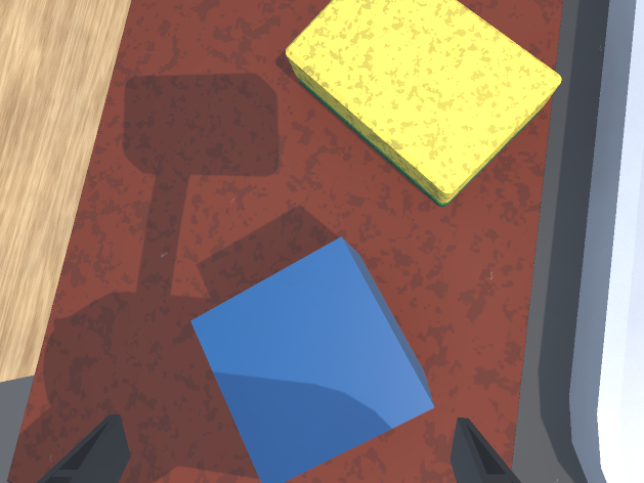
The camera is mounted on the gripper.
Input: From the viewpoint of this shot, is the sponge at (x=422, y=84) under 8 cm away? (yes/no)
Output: no
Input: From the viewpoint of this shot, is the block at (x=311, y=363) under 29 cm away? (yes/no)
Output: yes
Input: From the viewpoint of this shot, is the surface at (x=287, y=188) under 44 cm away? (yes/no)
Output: yes
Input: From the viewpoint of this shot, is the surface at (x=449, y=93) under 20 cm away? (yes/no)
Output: yes
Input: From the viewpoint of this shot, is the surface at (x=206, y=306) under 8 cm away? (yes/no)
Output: no
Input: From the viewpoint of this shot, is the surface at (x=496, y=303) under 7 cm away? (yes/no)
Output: no
